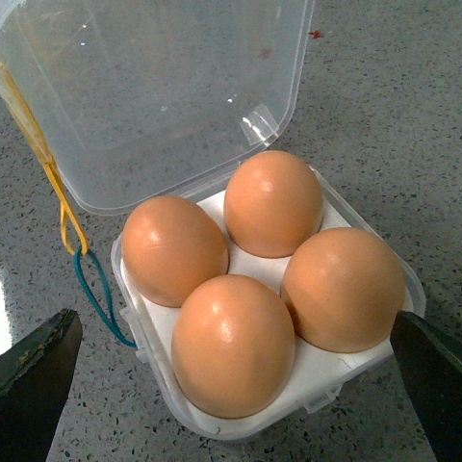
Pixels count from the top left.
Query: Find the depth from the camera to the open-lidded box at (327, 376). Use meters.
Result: 0.124 meters
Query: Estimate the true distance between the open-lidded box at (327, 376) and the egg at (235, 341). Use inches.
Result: 1.4 inches
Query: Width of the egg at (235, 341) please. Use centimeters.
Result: 4.0 centimeters
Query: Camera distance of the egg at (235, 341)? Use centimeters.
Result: 11.2 centimeters
